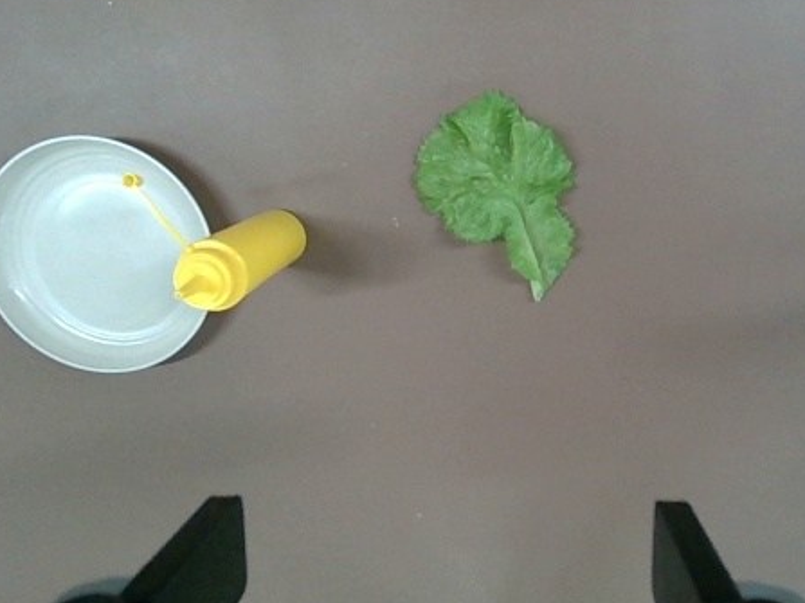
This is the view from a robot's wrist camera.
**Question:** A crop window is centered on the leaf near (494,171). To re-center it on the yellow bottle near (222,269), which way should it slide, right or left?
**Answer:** Left.

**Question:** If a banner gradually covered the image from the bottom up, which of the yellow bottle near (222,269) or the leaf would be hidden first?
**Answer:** The yellow bottle.

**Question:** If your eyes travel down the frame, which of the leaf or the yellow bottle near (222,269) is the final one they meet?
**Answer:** The yellow bottle.

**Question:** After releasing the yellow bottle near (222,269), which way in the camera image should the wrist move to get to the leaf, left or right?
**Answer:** Right.

